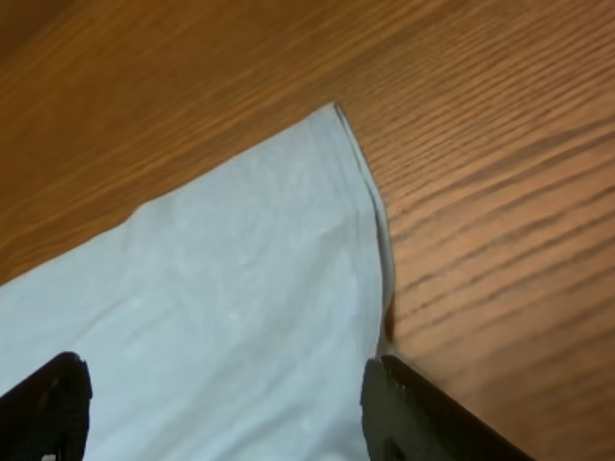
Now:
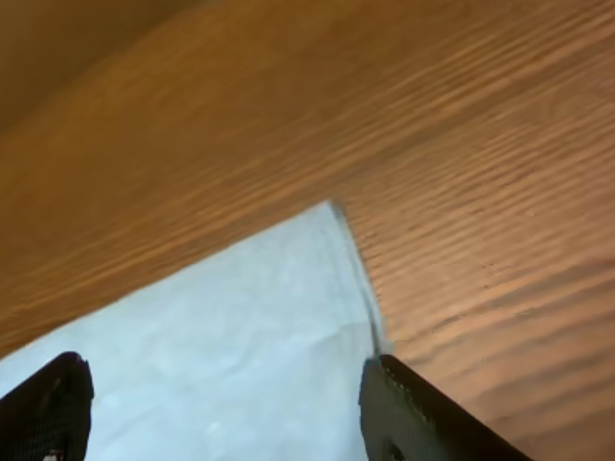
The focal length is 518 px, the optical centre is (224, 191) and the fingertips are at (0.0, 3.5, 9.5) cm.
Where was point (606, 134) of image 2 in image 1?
[569, 19]
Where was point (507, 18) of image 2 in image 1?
out of view
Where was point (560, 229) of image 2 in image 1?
[525, 109]
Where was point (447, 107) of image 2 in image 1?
[424, 6]
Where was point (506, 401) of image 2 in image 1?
[476, 263]
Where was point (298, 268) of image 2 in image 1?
[304, 170]
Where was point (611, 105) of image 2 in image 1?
out of view
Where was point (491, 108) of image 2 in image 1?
[465, 5]
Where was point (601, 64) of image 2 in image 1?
out of view
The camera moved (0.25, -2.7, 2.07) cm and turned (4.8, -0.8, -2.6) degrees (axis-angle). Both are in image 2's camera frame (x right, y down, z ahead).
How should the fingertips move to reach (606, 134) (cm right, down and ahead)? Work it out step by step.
In image 1: (569, 19)
Lens distortion: small
Corrected for the turn = (569, 19) rotated by (-4.8, 0.8, 2.6) degrees = (578, 80)
Disparity in y = 80 - 134 = -54 px
Pixels from centre = 80 - 191 = -111 px
Depth = (focal length · move down - pixels from centre · move ahead) / disparity = (518 · (-2.7) - (-111) · 2.07) / (-54) = (-1398.6 - (-229.77)) / (-54) = -1168.83 / (-54) = 21.6 cm
Right of the camera ≈ 16.1 cm
Down from the camera ≈ -2.4 cm
Offset = (right, down, depth) - fingertips = (16.1, -2.4, 21.6) - (0.0, 3.5, 9.5) = (16.1, -5.9, 12.1) cm
Between the fingers? no
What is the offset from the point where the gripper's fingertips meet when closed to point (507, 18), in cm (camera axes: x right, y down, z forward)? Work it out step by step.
In image 1: out of view, so can't triangulate
Depth ≈ 25.0 cm
Right of the camera ≈ 13.9 cm
Down from the camera ≈ -8.5 cm
Offset = (right, down, depth) - fingertips = (13.9, -8.5, 25.0) - (0.0, 3.5, 9.5) = (13.9, -12.0, 15.5) cm
Between the fingers? no
